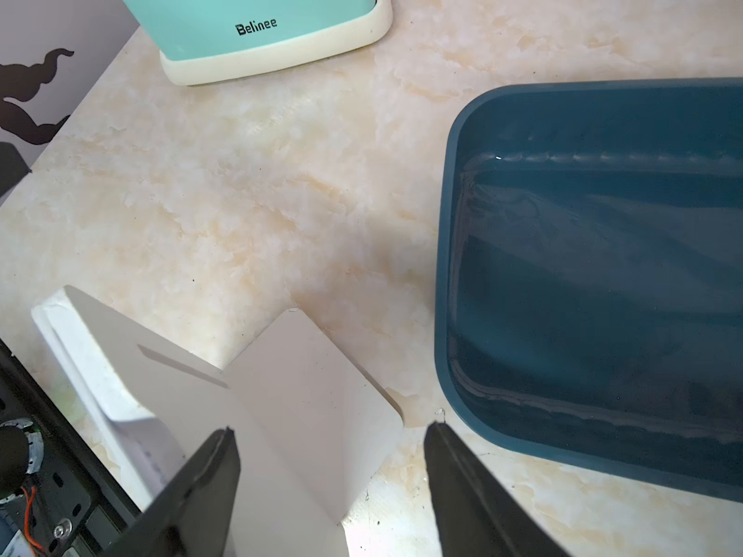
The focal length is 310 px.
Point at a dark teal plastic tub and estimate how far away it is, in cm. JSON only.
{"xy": [613, 287], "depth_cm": 26.2}
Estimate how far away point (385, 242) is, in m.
0.312
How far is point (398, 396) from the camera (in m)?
0.280
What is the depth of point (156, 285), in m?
0.348
